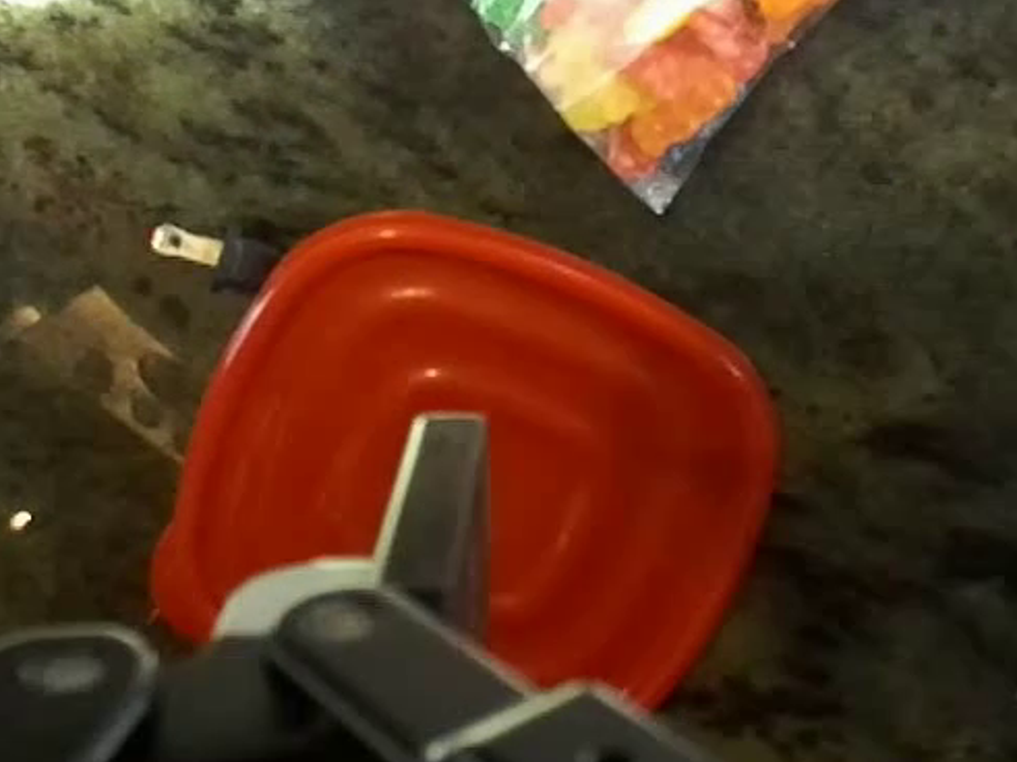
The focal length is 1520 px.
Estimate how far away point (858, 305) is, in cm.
41.3
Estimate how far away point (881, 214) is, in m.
0.404
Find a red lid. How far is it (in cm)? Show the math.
Pixel: (419, 313)
Edge pixels: (201, 412), (769, 492)
Size in the image = √((769 - 201)² + (492 - 412)²) = 574 px
Real size ≈ 15.7 cm
Distance from the camera = focal length × real size / size in the image = 1520 × 15.7 / 574 = 41.6 cm
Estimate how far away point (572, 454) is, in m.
0.425
